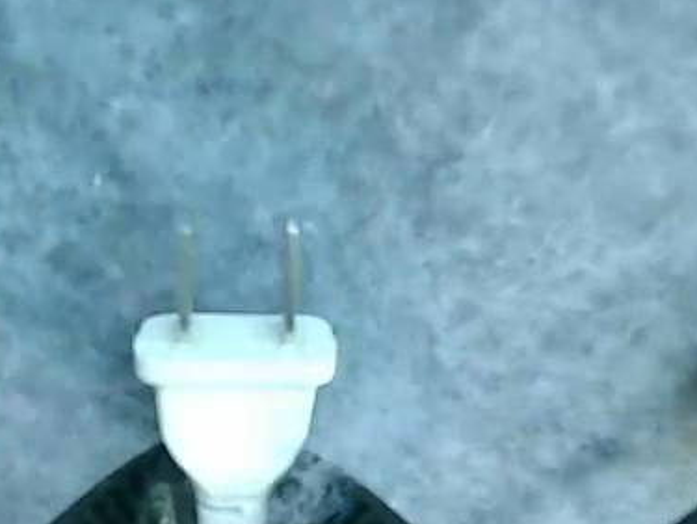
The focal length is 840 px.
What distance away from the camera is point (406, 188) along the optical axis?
10.7 cm

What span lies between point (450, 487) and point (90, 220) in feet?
0.213

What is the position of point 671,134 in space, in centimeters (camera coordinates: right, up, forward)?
(3.9, 1.5, 10.7)

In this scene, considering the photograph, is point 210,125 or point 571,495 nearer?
point 210,125

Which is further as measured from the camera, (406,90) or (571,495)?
(571,495)

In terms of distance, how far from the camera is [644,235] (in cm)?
11.1

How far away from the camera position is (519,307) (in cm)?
11.4

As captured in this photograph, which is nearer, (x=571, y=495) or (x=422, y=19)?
(x=422, y=19)

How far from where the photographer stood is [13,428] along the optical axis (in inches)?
4.61

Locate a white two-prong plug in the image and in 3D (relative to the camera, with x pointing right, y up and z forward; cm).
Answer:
[233,381], at (-1.4, -1.4, 9.9)

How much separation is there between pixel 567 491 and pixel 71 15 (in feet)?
0.310

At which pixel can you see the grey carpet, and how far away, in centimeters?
[515,97], 10.4 centimeters

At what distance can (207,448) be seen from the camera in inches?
4.01

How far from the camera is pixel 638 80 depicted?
0.104m

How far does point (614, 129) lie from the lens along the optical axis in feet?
0.347

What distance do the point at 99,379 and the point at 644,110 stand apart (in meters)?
0.079

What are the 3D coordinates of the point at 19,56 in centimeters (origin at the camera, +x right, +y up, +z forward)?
(-3.9, 2.4, 9.8)

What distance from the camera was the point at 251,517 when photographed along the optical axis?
0.108 meters
